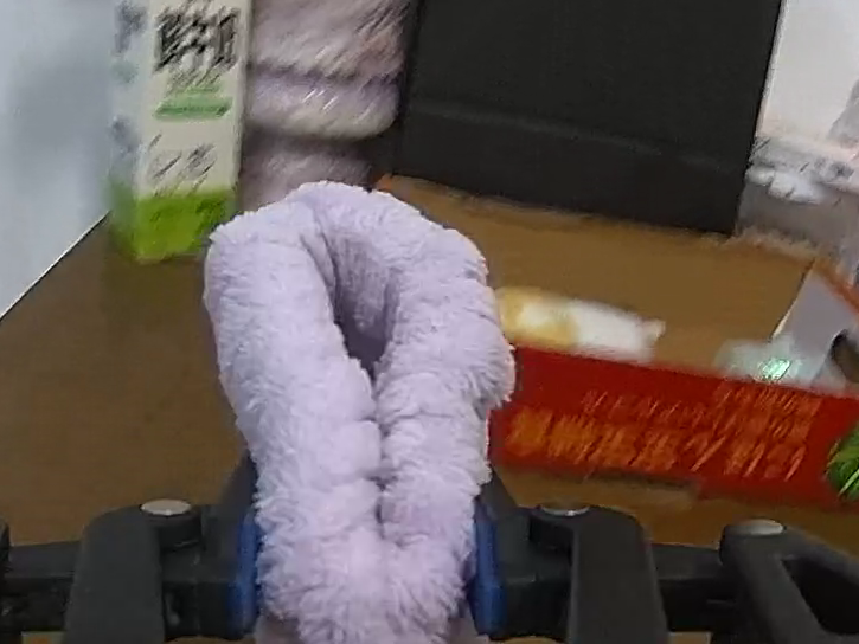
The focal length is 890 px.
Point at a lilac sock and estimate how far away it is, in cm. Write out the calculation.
Location: (361, 397)
Endpoints: (251, 464), (490, 429)
Apparent size = sqrt((490 - 251)**2 + (464 - 429)**2) = 242 px
Real size ~ 3.6 cm
Distance = focal length * real size / apparent size = 890 * 3.6 / 242 = 13.2 cm
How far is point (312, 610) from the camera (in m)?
0.106
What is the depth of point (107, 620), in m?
0.076
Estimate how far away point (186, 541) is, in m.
0.105
